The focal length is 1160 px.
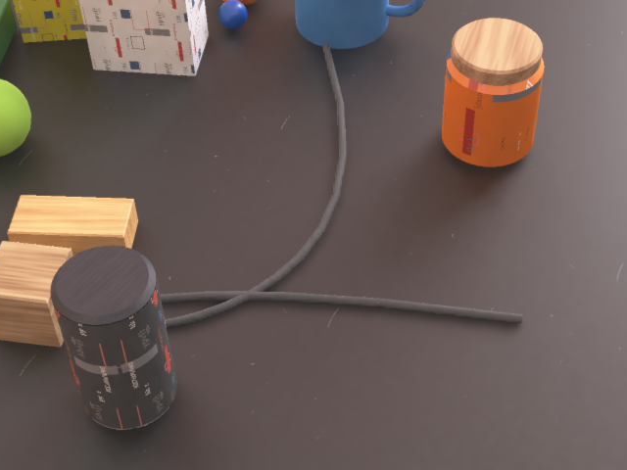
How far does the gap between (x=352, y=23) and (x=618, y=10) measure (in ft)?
0.867

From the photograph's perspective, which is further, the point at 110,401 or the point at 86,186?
the point at 86,186

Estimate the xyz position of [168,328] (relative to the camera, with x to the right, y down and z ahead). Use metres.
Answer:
(-0.107, 0.069, 0.855)

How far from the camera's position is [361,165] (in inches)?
38.13

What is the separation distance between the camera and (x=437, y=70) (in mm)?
1052

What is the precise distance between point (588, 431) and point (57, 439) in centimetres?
36.1

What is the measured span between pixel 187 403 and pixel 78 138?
0.990 feet

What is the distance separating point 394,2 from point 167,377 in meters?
0.504

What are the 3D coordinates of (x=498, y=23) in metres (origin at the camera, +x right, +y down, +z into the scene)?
(0.149, -0.170, 0.928)

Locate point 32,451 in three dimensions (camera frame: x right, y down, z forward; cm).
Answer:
(-18.9, 14.6, 78.5)

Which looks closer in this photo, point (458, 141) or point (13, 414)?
point (13, 414)

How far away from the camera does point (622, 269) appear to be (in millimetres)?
881

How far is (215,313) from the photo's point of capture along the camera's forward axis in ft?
2.817

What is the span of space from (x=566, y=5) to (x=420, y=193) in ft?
0.984

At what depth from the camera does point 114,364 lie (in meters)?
0.736

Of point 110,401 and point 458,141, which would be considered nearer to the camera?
point 110,401

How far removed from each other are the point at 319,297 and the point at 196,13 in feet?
1.056

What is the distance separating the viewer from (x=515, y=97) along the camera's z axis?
0.903m

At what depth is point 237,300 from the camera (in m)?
0.863

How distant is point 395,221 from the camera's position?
92.3 cm

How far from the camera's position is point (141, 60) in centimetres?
105.0
